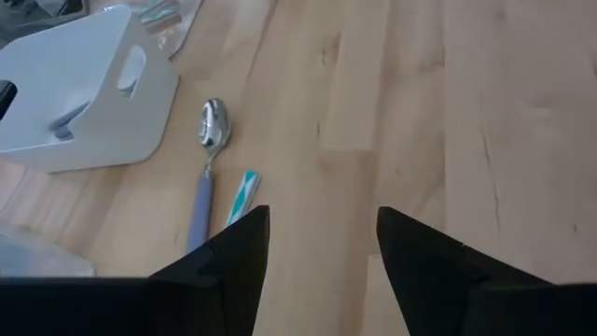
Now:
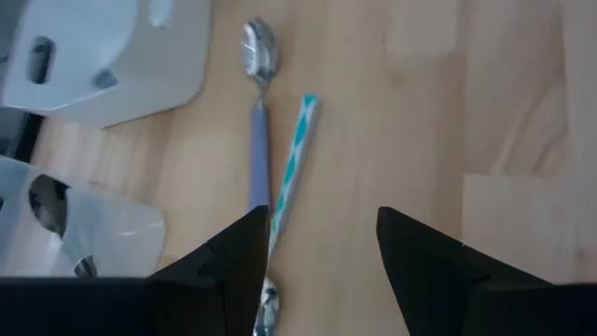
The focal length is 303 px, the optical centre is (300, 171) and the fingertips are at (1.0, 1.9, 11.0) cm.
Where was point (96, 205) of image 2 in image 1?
[24, 255]
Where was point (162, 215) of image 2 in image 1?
[93, 268]
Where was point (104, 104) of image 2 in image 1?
[58, 153]
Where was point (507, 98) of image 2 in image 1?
[405, 192]
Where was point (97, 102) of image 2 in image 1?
[52, 151]
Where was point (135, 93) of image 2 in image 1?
[91, 147]
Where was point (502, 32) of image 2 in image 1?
[405, 139]
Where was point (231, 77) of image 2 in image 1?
[185, 145]
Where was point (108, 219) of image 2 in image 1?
[35, 268]
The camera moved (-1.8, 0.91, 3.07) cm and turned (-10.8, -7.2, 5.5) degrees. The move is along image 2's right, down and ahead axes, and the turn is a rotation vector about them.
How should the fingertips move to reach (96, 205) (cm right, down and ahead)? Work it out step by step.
Match in image 1: (24, 255)
Lens distortion: small
Corrected for the turn = (24, 255) rotated by (10.8, 7.2, -5.5) degrees = (101, 212)
Shift in y = 212 - 205 = 7 px, too small to triangulate
Estimated depth ≈ 21.8 cm
Right of the camera = (x - centre x) × depth / focal length = (96 - 300) × 21.8 / 303 = -14.7 cm
Down from the camera = (y - centre y) × depth / focal length = (205 - 171) × 21.8 / 303 = 2.4 cm
From the fingertips = (right, down, depth) - fingertips = (-14.7, 2.4, 21.8) - (1.0, 1.9, 11.0) = (-15.7, 0.5, 10.8) cm
Between the fingers? no
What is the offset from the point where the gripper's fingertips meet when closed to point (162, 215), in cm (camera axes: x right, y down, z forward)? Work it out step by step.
Match in image 1: (93, 268)
Lens distortion: small
Corrected for the turn = (93, 268) rotated by (10.8, 7.2, -5.5) degrees = (158, 219)
Shift in x = 158 - 162 = -4 px, too small to triangulate
Estimated depth ≈ 26.7 cm
Right of the camera = (x - centre x) × depth / focal length = (162 - 300) × 26.7 / 303 = -12.2 cm
Down from the camera = (y - centre y) × depth / focal length = (215 - 171) × 26.7 / 303 = 3.9 cm
From the fingertips = (right, down, depth) - fingertips = (-12.2, 3.9, 26.7) - (1.0, 1.9, 11.0) = (-13.2, 2.0, 15.7) cm
Between the fingers? no
